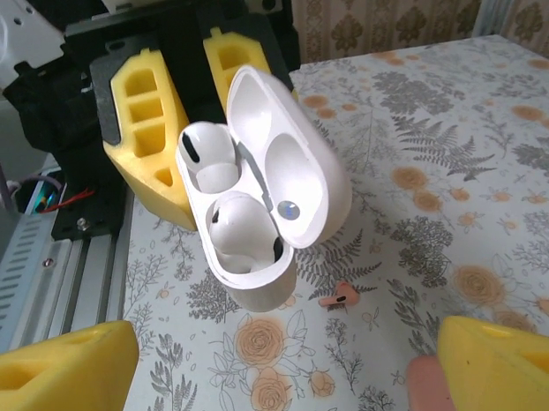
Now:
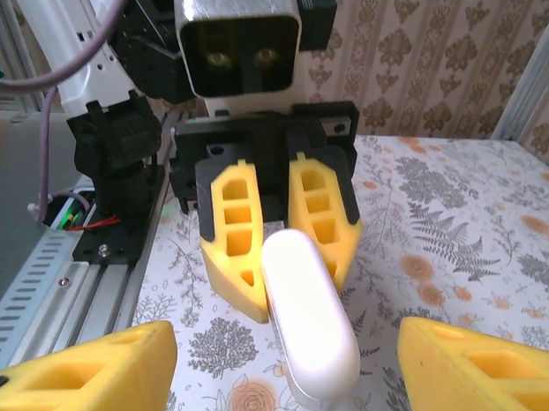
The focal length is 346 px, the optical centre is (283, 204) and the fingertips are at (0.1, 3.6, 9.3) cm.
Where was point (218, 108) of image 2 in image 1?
[118, 2]
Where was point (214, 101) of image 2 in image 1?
out of view
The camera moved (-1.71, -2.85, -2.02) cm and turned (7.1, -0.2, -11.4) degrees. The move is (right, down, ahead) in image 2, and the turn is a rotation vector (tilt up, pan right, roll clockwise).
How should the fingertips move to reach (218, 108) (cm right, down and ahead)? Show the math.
Same point in image 1: (118, 2)
Lens distortion: small
Without the rotation = (118, 2) rotated by (-7.1, 0.2, 11.4) degrees = (166, 30)
Shift in y = 30 − 108 = -78 px
Pixels from centre = 30 − 204 = -174 px
Depth = (focal length × move down − pixels from centre × move ahead) / shift = (346 × (-2.85) − (-174) × (-2.02)) / (-78) = (-986.1 − 351.48) / (-78) = -1337.58 / (-78) = 17.1 cm
Right of the camera = (x − centre x) × depth / focal length = (218 − 283) × 17.1 / 346 = -3.2 cm
Down from the camera = (y − centre y) × depth / focal length = (108 − 204) × 17.1 / 346 = -4.7 cm
From the fingertips = (right, down, depth) − fingertips = (-3.2, -4.7, 17.1) − (0.1, 3.6, 9.3) = (-3.3, -8.3, 7.8) cm
Is that point where the fingertips would close? no
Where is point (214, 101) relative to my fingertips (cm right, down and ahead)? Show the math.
Same point in image 1: out of view, so can't triangulate
Estimated depth ≈ 17.0 cm
Right of the camera = (x − centre x) × depth / focal length = (214 − 283) × 17.0 / 346 = -3.4 cm
Down from the camera = (y − centre y) × depth / focal length = (101 − 204) × 17.0 / 346 = -5.1 cm
From the fingertips = (right, down, depth) − fingertips = (-3.4, -5.1, 17.0) − (0.1, 3.6, 9.3) = (-3.5, -8.7, 7.7) cm
Is that point where the fingertips would close? no
